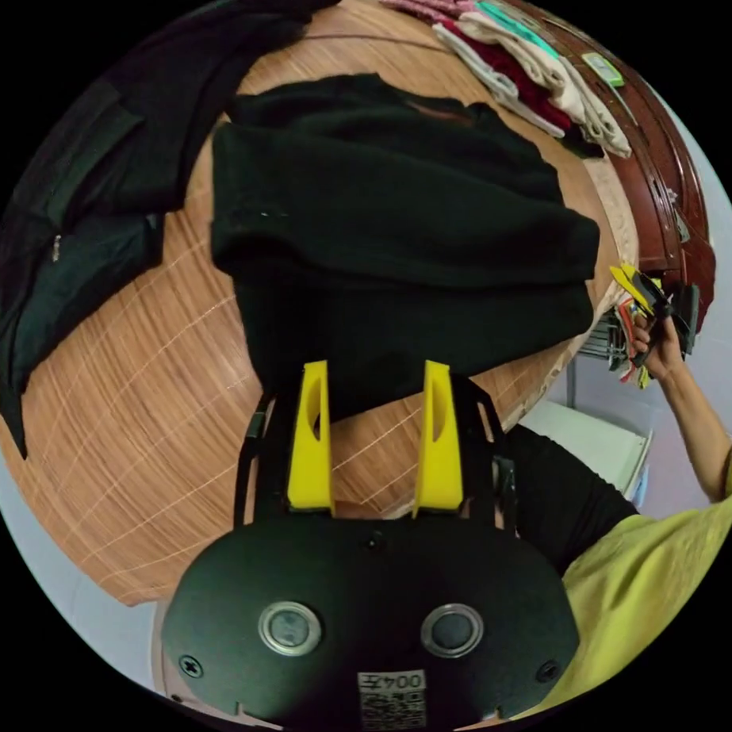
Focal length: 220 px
Measure the straight-line distance from the point at 457,315 to the point at 485,362.
a) 0.059 meters b) 0.181 meters c) 0.104 meters d) 0.315 meters
a) 0.059 meters
What's the distance from my viewpoint to the point at 457,315?
a) 0.192 meters b) 0.132 meters c) 0.278 meters
a) 0.192 meters
Please determine whether the point at 216,290 is closer to the camera than the point at 485,362.
a) No b) Yes
b) Yes
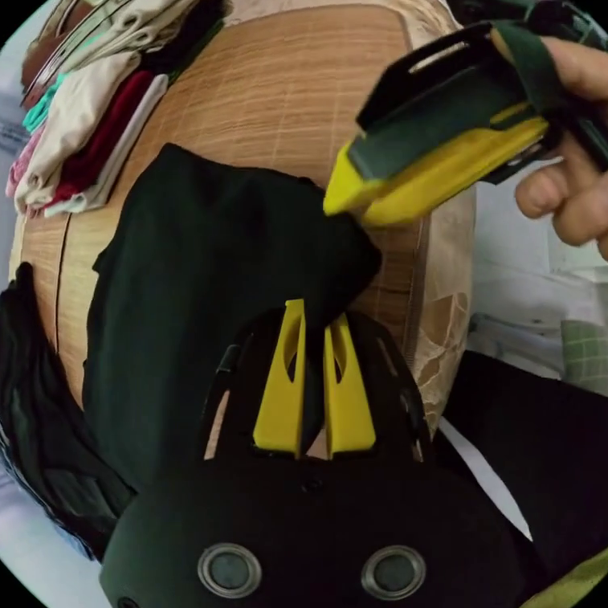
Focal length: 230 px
Measure the straight-line distance from the point at 225,206 to the point at 200,193.
a) 0.044 meters b) 0.029 meters c) 0.012 meters d) 0.019 meters
a) 0.044 meters
What's the distance from my viewpoint to the point at 194,295?
a) 0.585 meters b) 0.187 meters c) 0.330 meters
b) 0.187 meters
Please determine whether the point at 225,206 is closer to the camera than the point at 151,167.
a) Yes b) No
a) Yes
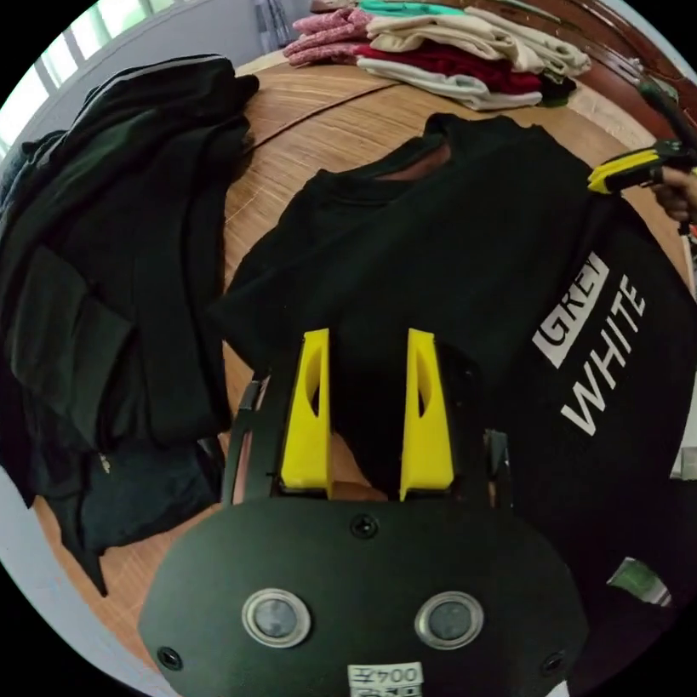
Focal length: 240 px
Measure the straight-line distance from the point at 271,147 to the point at 390,129.
a) 0.146 meters b) 0.014 meters c) 0.030 meters d) 0.067 meters
a) 0.146 meters
What's the distance from my viewpoint to the point at 250,157?
a) 0.658 meters b) 0.386 meters c) 0.226 meters d) 0.132 meters
c) 0.226 meters
Please determine whether the point at 168,416 is closer to the camera than the point at 237,211.
a) No b) Yes
b) Yes
